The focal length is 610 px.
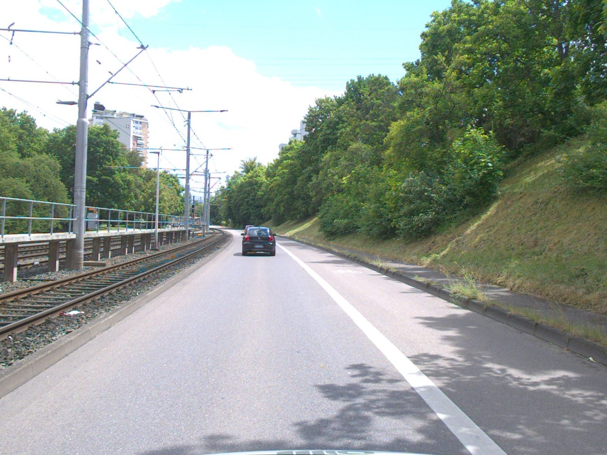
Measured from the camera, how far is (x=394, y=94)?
2871 centimetres

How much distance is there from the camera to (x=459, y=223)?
24.3m

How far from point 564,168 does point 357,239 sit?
75.0 feet

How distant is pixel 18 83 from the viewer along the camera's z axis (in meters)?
20.1

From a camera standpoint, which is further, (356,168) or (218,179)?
(218,179)

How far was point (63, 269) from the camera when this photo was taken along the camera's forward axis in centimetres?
2042

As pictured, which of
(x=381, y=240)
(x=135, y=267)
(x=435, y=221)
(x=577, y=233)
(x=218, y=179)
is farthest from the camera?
(x=218, y=179)

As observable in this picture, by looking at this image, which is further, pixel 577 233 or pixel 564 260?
pixel 577 233

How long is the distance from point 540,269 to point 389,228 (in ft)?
61.4

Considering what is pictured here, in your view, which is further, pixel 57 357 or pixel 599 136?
pixel 599 136

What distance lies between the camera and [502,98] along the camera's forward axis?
106ft

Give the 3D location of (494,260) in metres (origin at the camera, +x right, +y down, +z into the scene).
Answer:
(5.10, 0.84, 16.45)

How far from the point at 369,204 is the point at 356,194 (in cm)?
226

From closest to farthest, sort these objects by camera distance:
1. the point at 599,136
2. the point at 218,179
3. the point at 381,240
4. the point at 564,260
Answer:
1. the point at 564,260
2. the point at 599,136
3. the point at 381,240
4. the point at 218,179

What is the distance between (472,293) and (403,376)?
623 cm

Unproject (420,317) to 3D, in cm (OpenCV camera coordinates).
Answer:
(202, 147, 1061)

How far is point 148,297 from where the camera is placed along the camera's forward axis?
1196cm

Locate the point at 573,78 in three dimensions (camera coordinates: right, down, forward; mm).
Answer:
(9708, -5121, 22154)

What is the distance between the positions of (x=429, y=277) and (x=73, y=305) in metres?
9.48

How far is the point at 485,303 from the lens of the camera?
11300mm

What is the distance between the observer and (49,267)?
69.1 ft

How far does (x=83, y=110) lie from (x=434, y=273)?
12.3m

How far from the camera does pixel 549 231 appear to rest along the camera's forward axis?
1617 centimetres
